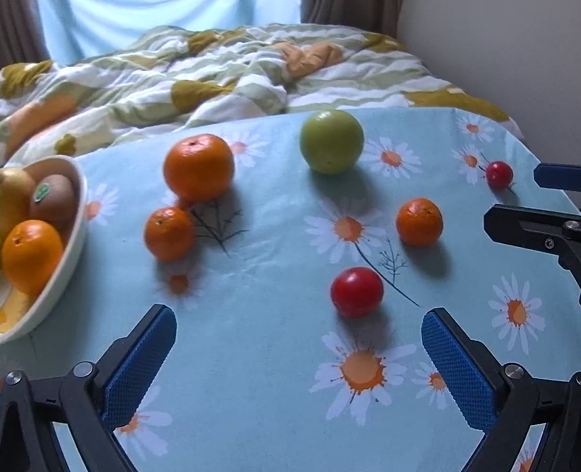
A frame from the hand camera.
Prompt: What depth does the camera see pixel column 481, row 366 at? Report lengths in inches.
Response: approx. 2.6 in

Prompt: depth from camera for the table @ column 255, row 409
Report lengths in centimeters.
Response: approx. 14.6 cm

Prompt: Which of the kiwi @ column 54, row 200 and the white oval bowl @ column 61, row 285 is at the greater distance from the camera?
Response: the kiwi

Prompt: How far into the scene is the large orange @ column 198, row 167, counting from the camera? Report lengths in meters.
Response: approx. 0.199 m

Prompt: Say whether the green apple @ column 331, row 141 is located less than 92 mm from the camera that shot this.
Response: no

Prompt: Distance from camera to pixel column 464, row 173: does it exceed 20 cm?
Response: yes

